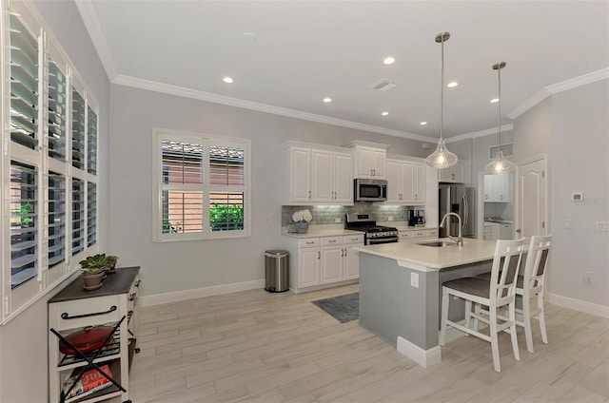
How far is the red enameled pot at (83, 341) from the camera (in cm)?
185.6
